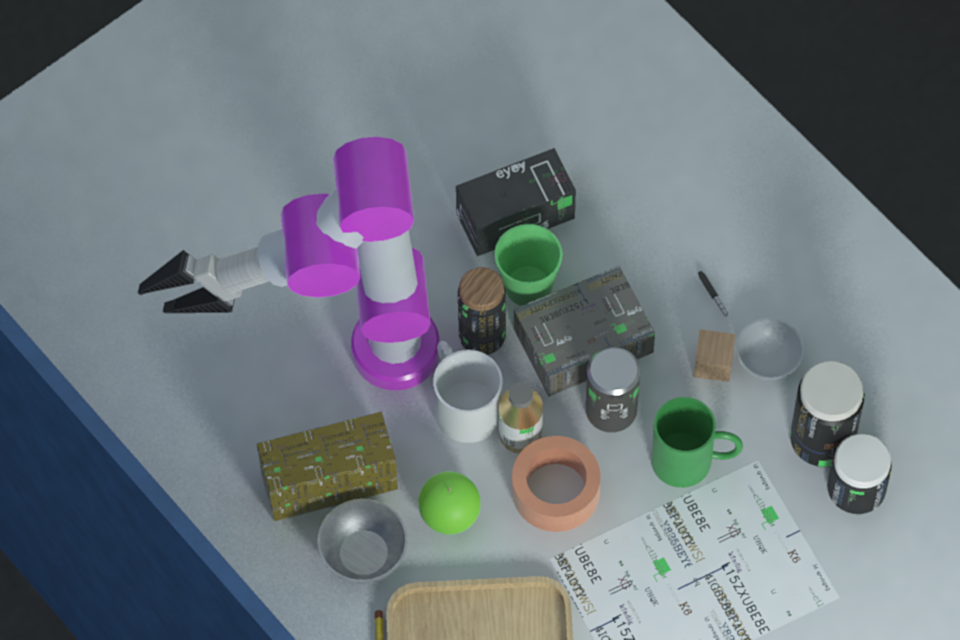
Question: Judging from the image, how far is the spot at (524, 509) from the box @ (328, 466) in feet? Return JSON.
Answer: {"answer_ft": 0.8}

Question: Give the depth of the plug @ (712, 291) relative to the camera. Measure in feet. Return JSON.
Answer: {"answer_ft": 14.9}

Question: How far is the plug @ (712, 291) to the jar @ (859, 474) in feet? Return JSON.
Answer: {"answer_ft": 1.2}

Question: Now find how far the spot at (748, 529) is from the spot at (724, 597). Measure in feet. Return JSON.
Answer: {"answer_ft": 0.3}

